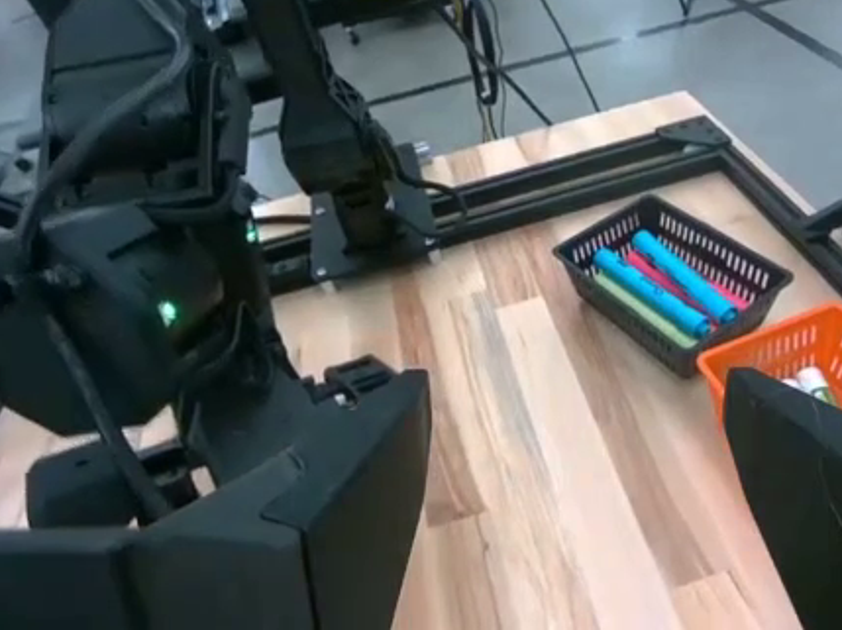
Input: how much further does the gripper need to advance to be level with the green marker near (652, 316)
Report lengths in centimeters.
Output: Roughly 35.5 cm
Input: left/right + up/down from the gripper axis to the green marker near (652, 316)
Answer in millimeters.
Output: Right 94 mm and down 144 mm
